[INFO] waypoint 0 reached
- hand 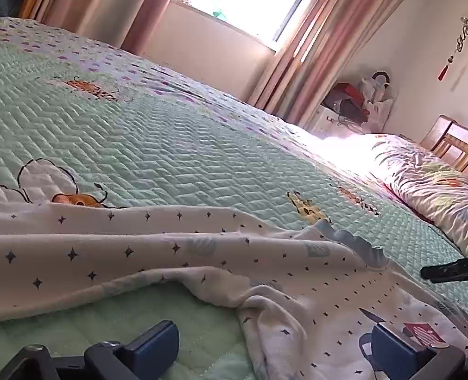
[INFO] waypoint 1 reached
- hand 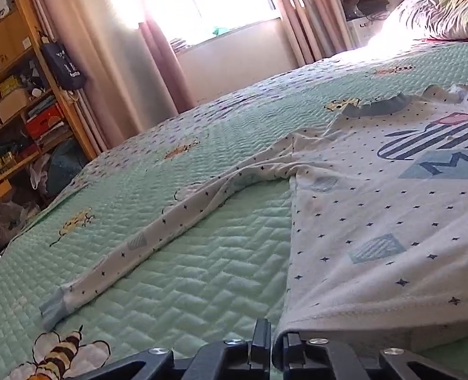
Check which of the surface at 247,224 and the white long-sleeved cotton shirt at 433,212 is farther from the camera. The surface at 247,224 lies farther out.
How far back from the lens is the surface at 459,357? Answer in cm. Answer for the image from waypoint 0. About 7.3 centimeters from the camera.
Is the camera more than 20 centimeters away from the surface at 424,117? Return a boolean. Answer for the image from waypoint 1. true
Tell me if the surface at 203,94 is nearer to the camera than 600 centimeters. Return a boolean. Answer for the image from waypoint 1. true
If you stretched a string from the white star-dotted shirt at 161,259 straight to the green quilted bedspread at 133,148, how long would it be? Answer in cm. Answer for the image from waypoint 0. The distance is about 21.3 centimeters.
